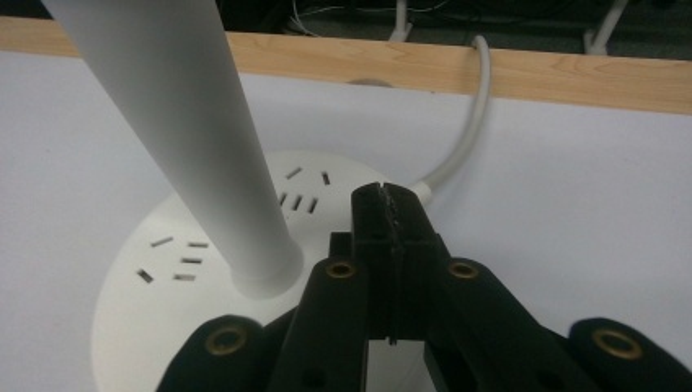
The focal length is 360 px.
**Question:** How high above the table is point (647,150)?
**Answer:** It's 0 mm up.

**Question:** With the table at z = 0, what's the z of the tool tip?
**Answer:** The tips are 45 mm up.

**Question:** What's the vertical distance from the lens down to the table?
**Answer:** The camera is at 136 mm.

